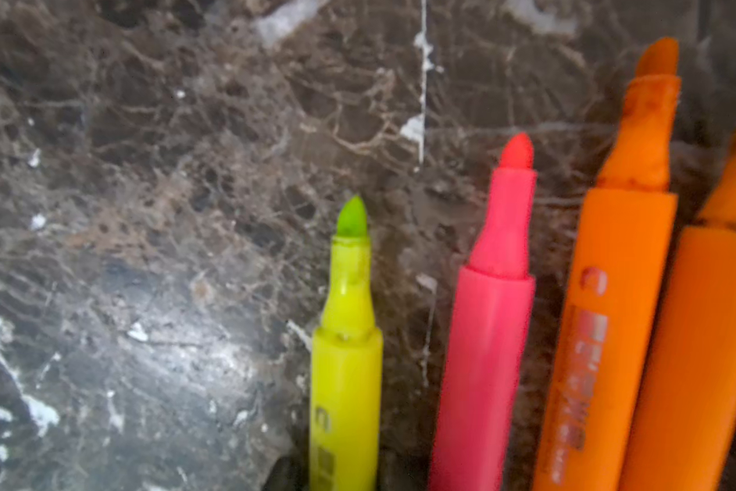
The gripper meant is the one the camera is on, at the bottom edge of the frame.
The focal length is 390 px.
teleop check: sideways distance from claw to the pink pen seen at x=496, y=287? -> 3.0 centimetres right
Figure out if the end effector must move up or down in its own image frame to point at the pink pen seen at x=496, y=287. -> up
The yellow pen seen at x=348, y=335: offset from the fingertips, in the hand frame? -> 0.2 centimetres right, then 3.9 centimetres up, then 0.1 centimetres forward
